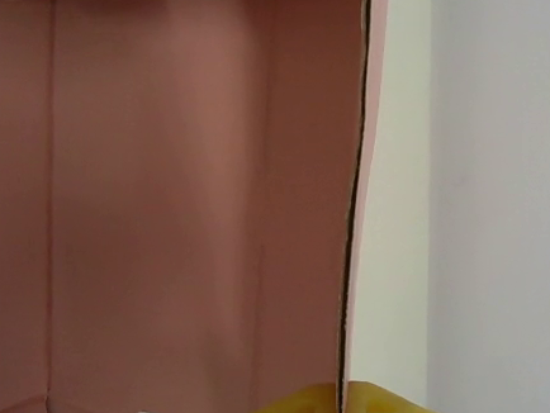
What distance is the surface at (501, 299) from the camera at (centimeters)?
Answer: It's about 50.7 cm away.
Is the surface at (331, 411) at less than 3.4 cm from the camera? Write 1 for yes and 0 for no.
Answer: 0
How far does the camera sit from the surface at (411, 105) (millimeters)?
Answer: Around 434 mm.
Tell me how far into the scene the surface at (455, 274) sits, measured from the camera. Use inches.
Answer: I'd say 20.7 in.
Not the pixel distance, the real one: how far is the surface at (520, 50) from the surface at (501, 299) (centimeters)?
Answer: Best guess: 25.6 cm.
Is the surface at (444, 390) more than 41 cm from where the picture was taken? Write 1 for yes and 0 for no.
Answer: 1
